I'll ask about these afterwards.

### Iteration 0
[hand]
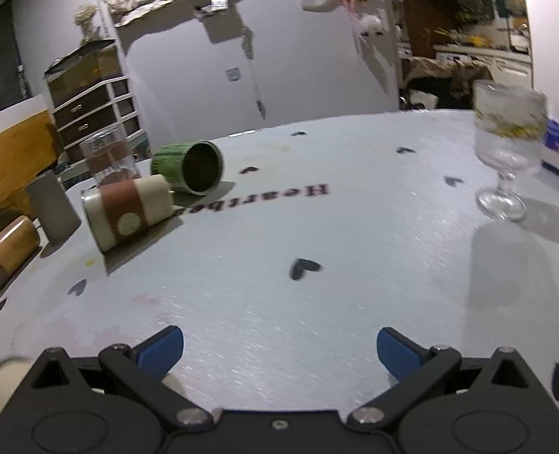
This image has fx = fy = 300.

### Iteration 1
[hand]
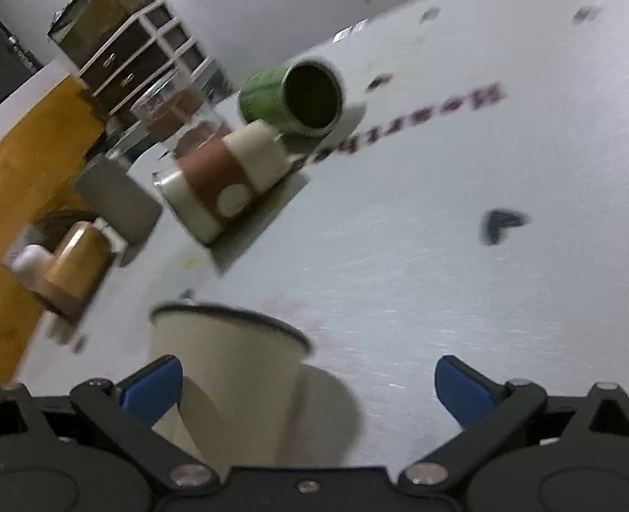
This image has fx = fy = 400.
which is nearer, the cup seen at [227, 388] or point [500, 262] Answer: The cup seen at [227, 388].
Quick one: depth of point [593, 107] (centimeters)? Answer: 20 cm.
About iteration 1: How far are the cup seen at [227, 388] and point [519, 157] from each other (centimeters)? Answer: 20 cm.
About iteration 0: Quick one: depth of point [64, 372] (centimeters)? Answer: 6 cm.
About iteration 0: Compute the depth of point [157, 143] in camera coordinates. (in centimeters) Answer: 127 cm.
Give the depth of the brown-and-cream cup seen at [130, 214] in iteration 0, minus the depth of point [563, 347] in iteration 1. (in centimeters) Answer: 17 cm.
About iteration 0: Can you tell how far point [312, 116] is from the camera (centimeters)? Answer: 118 cm.
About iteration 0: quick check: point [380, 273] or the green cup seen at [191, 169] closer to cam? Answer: Point [380, 273].
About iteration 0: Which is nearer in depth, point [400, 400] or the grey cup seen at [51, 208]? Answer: Point [400, 400].
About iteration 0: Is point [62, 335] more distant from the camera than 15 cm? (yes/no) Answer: Yes.
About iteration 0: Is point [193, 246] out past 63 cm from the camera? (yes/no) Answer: No.
